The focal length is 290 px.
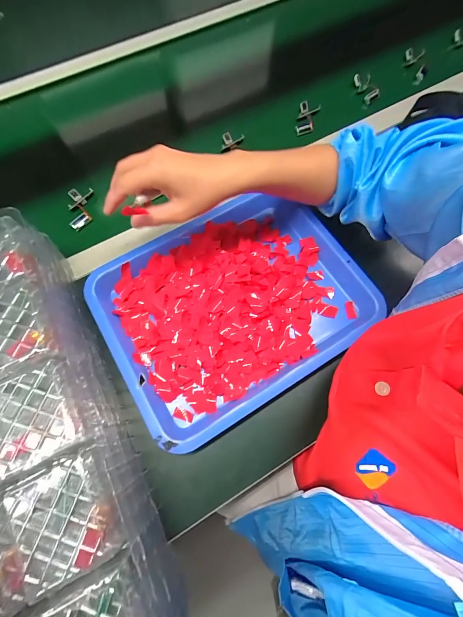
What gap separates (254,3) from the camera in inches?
26.01

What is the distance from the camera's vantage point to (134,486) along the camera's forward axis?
0.28 metres

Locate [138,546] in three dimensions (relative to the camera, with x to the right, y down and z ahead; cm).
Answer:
(-7.7, 19.7, 24.1)

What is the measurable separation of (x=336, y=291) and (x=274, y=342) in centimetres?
12.0

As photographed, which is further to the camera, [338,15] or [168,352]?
[338,15]

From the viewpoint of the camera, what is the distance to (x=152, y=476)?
0.34 m

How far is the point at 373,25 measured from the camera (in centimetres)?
73.0

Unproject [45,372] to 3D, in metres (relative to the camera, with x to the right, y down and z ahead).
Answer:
(-0.171, 0.059, 0.268)

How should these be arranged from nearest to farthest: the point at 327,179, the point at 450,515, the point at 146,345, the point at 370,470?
the point at 450,515, the point at 370,470, the point at 327,179, the point at 146,345

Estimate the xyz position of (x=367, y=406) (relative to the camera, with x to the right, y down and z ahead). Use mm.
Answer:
(112, 80, 237)

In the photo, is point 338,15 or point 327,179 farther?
point 338,15

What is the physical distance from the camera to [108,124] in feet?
4.00

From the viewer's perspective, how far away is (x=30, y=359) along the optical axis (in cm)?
27.0

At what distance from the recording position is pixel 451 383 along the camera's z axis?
7.21 inches

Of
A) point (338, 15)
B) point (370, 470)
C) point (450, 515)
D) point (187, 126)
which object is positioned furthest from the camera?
point (187, 126)

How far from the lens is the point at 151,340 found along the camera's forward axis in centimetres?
38.2

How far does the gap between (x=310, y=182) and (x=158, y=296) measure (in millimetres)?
243

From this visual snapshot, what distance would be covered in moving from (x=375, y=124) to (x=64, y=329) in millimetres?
601

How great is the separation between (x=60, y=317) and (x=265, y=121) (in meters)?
0.63

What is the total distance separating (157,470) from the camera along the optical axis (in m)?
0.34

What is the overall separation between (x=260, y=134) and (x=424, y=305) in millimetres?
644

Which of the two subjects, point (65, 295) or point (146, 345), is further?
point (146, 345)

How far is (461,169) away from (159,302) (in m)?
0.35
